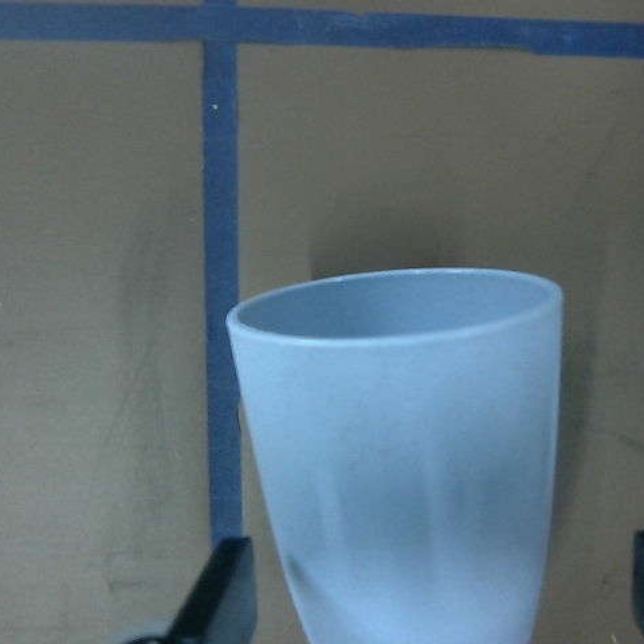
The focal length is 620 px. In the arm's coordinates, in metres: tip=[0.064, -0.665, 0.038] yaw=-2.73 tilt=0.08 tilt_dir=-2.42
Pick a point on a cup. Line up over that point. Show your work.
Cup: at (400, 388)
Where the gripper would land: (439, 548)
Gap right in the image ≈ -0.011 m
Gap up in the image ≈ 0.049 m
Image right, in the arm's axes = (cos(yaw), sin(yaw)) = (cos(-2.73), sin(-2.73)) = (-0.916, -0.400)
Image up, in the arm's axes = (-sin(yaw), cos(yaw)) = (0.400, -0.916)
Move = gap right × image right + gap up × image up = -0.011 × (-0.916, -0.400) + 0.049 × (0.400, -0.916) = (0.030, -0.040) m
New position = tip + move = (0.064, -0.665) + (0.030, -0.040) = (0.094, -0.705) m
Distance to move = √(0.030² + (-0.040)²) = 0.050 m
Lined up before the move (within 0.02 m)? 0.050 ≥ 0.02, so no
